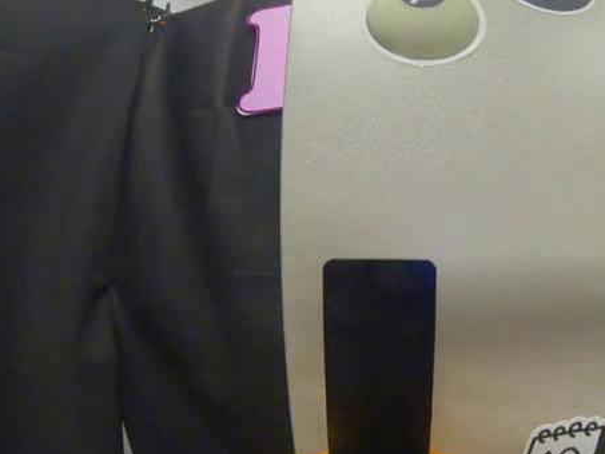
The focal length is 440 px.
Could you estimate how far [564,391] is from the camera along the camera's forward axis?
139 millimetres

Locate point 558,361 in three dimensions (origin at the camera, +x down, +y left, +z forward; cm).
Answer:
(6.1, -10.3, 14.1)

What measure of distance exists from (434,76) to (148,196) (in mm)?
807

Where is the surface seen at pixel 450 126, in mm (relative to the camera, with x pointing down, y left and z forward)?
(-48, -58, 161)

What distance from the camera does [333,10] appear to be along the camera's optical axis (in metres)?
0.18

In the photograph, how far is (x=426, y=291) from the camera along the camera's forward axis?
11.7 cm

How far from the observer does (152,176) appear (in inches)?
34.42

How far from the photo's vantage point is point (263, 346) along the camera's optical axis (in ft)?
2.55

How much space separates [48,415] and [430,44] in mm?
980

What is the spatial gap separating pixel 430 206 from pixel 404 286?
0.06 metres

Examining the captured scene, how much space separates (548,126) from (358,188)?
8.6 centimetres

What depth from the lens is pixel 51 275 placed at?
2.454ft

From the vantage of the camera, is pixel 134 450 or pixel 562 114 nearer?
pixel 562 114

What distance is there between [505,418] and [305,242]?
0.12 m

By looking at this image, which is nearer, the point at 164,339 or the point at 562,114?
the point at 562,114

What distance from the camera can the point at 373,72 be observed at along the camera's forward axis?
0.559ft

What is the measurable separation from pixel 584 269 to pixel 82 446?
1060 mm

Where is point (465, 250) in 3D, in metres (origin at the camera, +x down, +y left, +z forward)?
(0.010, -0.063, 0.155)

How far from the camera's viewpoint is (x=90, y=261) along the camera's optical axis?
84.7 centimetres

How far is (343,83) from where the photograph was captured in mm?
173
